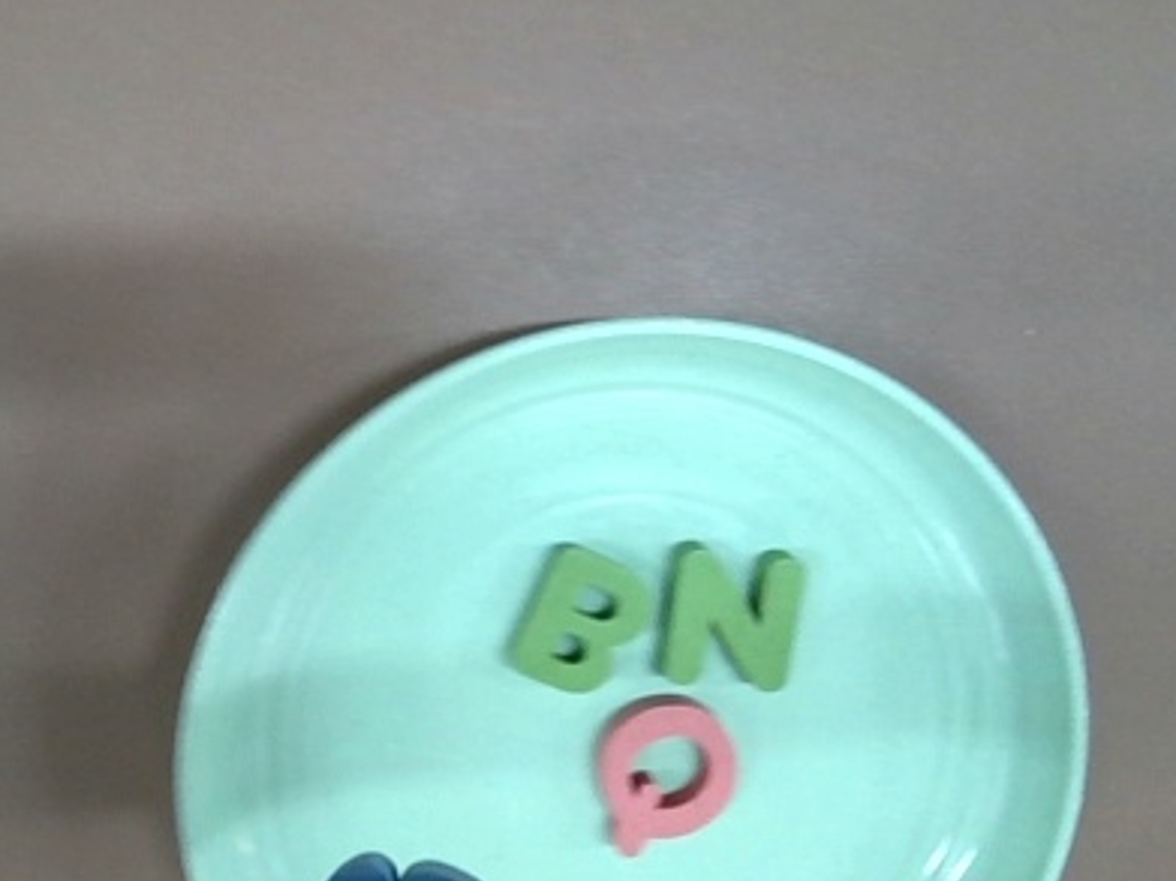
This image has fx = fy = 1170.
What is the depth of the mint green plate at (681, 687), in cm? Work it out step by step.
Actual span ≈ 19.4 cm
Endpoints: (238, 559), (1079, 802)
Apparent span = √((1079 - 238)² + (802 - 559)²) = 875 px
Depth = focal length · actual span / apparent span = 1170 · 19.4 / 875 = 25.9 cm
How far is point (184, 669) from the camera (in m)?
0.260
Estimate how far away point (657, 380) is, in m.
0.244
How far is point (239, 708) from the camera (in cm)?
24.8
